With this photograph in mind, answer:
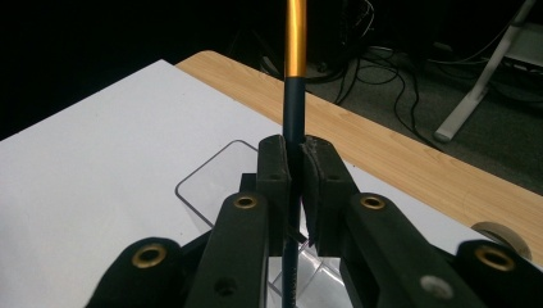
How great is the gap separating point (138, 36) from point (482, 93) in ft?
5.04

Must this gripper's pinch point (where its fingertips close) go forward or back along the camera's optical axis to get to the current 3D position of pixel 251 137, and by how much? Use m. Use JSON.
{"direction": "forward", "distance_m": 0.244}

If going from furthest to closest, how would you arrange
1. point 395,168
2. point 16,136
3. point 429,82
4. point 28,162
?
point 429,82, point 16,136, point 28,162, point 395,168

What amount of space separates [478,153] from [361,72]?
755 millimetres

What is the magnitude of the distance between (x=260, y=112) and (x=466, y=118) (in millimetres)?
1291

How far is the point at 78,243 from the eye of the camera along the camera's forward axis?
10.85 inches

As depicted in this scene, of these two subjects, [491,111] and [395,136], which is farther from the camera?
[491,111]

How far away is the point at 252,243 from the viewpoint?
0.186 ft

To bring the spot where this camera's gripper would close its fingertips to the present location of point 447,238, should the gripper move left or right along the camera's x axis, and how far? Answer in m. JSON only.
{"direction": "right", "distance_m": 0.149}

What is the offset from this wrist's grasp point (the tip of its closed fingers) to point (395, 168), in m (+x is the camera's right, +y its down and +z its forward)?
(0.138, 0.011, 0.217)

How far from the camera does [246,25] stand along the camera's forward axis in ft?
4.48

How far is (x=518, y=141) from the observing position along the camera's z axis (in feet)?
3.98

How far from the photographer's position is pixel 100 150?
0.36m

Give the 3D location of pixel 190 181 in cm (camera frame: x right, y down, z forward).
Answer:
(-5.5, 1.9, 19.0)

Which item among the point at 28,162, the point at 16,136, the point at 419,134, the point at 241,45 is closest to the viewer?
the point at 28,162

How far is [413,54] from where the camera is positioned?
149.3cm

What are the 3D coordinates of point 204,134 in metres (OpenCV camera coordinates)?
(-0.088, -0.026, 0.368)

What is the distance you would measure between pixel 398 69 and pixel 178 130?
1613 mm

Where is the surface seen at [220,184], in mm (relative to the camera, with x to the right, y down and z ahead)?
(-37, 22, 206)

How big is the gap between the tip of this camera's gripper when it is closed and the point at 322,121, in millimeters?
295

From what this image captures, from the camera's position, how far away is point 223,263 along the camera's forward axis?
5.2cm

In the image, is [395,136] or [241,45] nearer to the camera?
[395,136]

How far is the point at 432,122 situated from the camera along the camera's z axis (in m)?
1.34

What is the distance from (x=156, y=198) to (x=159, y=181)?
0.02 meters

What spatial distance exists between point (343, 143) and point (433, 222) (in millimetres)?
143

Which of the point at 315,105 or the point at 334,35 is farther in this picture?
the point at 334,35

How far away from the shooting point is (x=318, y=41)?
1534 millimetres
